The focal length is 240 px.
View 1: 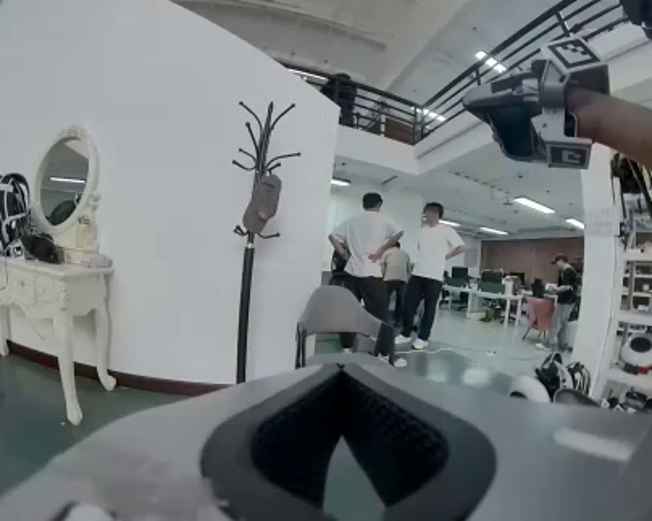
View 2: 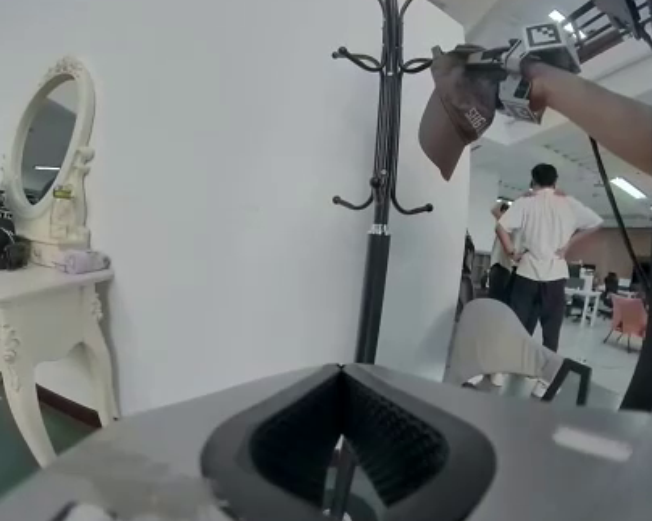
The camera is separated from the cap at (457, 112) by 0.4 m.
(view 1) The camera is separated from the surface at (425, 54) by 3.5 m.
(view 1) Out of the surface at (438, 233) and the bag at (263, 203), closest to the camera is the bag at (263, 203).
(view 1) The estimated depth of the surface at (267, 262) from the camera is 1.4 m.
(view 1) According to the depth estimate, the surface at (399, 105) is 4.1 m from the camera.
